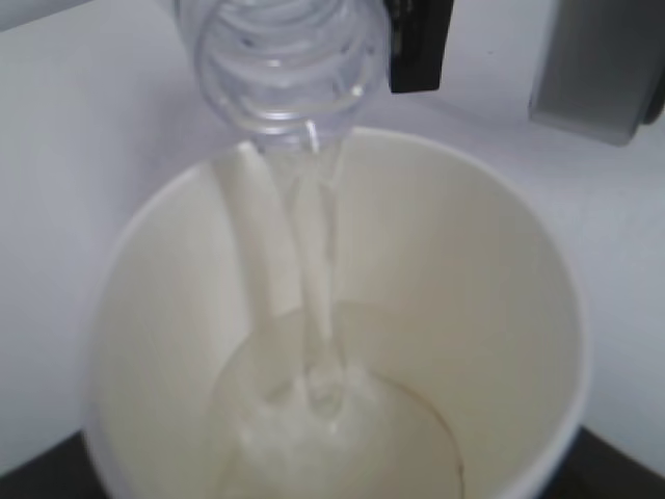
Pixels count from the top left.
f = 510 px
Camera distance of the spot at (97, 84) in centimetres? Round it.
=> 32
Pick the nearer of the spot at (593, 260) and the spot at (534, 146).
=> spot at (593, 260)
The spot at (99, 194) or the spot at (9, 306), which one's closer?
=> spot at (9, 306)
